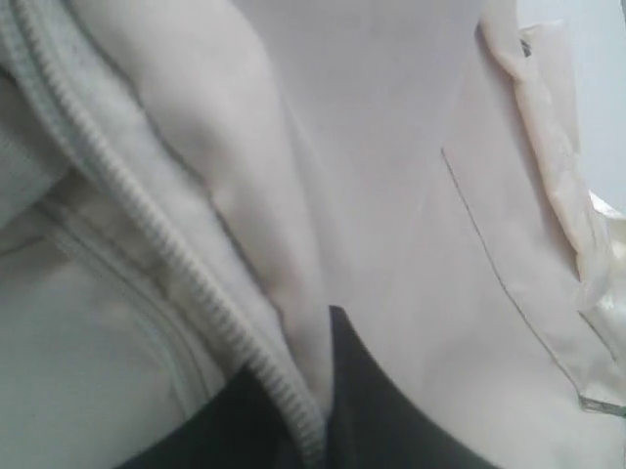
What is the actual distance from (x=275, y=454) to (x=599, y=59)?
1.680 ft

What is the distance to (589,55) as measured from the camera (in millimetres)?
447

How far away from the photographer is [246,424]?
0.224 ft

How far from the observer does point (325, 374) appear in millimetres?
89

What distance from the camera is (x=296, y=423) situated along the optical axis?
0.076 metres

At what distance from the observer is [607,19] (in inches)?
18.51

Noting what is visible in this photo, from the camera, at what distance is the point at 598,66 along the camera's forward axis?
1.487ft

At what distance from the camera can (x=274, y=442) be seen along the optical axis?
0.064 m

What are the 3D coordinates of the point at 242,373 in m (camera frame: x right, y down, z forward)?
(-0.012, 0.028, 0.083)

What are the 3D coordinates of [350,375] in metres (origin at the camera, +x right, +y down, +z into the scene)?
(0.007, 0.028, 0.084)

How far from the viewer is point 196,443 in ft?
0.205

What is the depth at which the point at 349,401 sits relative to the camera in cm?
7.6

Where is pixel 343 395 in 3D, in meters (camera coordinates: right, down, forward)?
(0.005, 0.029, 0.078)
